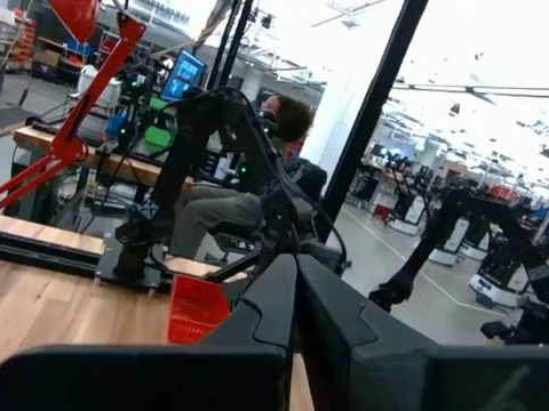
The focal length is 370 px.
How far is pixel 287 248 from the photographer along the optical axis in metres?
0.605

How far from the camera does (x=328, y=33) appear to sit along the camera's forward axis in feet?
15.084

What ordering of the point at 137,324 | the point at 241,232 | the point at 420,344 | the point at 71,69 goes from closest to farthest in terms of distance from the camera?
the point at 420,344, the point at 137,324, the point at 241,232, the point at 71,69

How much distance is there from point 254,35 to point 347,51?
119.8 cm

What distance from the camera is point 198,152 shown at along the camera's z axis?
707mm

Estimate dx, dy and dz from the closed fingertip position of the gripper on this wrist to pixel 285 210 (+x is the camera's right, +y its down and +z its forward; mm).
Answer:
(9, -12, 490)

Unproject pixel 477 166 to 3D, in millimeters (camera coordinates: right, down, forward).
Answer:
(2655, -516, 4885)

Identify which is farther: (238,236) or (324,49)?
(324,49)

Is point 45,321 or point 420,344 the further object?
point 45,321

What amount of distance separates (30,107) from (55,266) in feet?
18.039

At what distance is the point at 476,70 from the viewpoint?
14.694 ft

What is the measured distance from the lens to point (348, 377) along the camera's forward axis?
6.1 centimetres

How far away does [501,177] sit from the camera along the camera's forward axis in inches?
189.91

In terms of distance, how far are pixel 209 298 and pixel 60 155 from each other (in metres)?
0.387

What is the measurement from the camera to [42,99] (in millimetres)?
5142

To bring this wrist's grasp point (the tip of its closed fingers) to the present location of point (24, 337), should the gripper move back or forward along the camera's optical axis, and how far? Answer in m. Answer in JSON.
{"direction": "forward", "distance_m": 0.423}

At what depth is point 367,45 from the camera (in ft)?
14.700

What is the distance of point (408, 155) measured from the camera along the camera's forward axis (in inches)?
200.50

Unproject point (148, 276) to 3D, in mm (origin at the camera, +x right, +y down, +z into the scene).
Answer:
(-266, 150, 770)

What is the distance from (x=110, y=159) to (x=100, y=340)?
1.297 m

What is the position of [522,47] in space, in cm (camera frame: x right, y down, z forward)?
(271.5, -173.9, 409.8)

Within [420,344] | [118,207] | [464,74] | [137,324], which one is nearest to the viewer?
[420,344]

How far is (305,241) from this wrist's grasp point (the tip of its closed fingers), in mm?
489

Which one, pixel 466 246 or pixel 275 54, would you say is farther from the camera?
pixel 466 246

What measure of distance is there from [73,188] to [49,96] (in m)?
3.542

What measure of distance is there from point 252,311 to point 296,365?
0.712 metres

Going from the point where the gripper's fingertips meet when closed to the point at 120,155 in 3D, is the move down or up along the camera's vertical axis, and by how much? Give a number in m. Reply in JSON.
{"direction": "up", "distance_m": 0.263}
